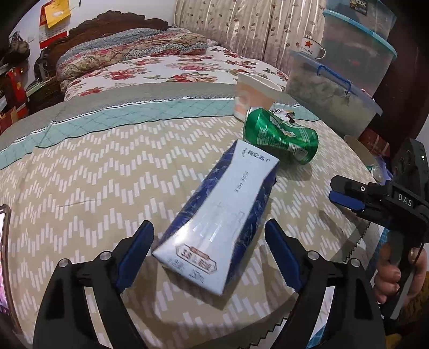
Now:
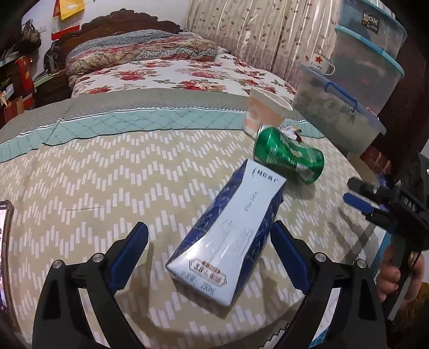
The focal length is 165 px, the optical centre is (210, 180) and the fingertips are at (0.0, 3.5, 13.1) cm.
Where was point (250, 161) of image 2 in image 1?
[239, 142]
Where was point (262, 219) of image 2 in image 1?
[253, 200]
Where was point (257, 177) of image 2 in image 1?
[247, 158]
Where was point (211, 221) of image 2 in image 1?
[199, 203]
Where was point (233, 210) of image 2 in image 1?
[222, 191]
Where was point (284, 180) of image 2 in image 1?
[277, 160]
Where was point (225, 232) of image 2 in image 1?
[213, 215]
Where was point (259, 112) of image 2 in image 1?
[249, 97]
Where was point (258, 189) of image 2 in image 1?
[249, 169]
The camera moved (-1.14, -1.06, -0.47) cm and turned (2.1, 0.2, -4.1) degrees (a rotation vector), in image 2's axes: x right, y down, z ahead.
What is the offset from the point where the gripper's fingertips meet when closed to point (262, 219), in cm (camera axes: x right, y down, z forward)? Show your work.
Same point in image 1: (253, 200)
Lens distortion: too large to triangulate
Depth by eye ≈ 11.7 cm
Right of the camera ≈ 3.9 cm
Down from the camera ≈ 2.9 cm
From the fingertips = (right, down, depth) − fingertips = (3.9, 2.9, 11.7) − (0.0, 3.5, 13.1) = (3.9, -0.6, -1.4) cm
Between the fingers? maybe
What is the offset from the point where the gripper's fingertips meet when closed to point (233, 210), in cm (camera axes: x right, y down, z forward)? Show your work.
Same point in image 1: (222, 191)
Lens distortion: too large to triangulate
Depth by eye ≈ 12.0 cm
Right of the camera = (x − centre x) × depth ÷ focal length = (233 − 210) × 12.0 ÷ 165 = 1.7 cm
Down from the camera = (y − centre y) × depth ÷ focal length = (210 − 180) × 12.0 ÷ 165 = 2.2 cm
From the fingertips = (right, down, depth) − fingertips = (1.7, 2.2, 12.0) − (0.0, 3.5, 13.1) = (1.7, -1.3, -1.1) cm
Between the fingers? maybe
